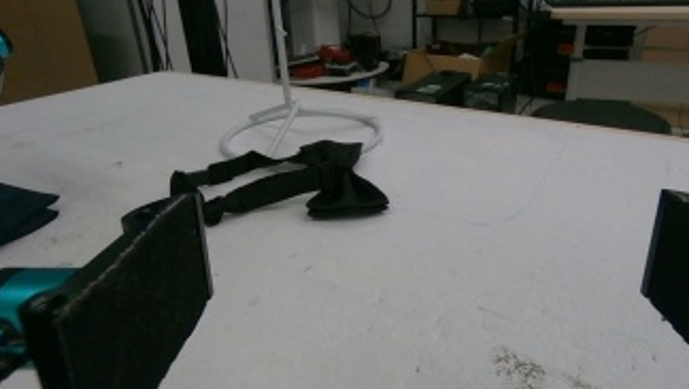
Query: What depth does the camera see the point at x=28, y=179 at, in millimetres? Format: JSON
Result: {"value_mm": 356}
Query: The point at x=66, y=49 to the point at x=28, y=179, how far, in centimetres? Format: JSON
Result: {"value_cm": 185.0}
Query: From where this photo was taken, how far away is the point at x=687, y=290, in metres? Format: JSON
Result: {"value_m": 0.072}
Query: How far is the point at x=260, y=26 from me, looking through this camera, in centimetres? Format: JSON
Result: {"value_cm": 254.9}
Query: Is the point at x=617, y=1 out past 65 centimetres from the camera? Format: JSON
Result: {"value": true}
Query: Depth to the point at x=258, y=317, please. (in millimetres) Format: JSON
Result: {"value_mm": 201}
